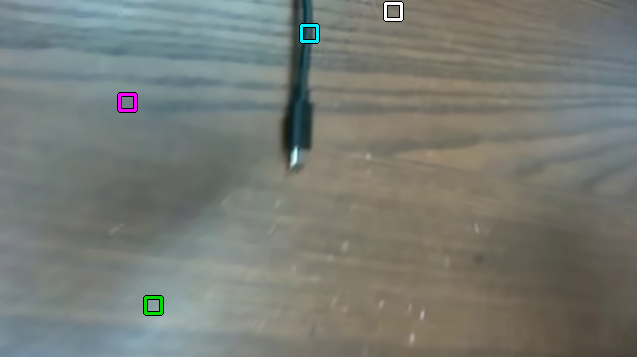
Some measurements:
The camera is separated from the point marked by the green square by 197 mm.
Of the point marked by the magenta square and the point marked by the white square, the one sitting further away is the point marked by the white square.
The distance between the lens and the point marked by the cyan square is 246 mm.
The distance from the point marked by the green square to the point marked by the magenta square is 79 mm.
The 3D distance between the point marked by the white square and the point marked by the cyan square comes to 54 mm.
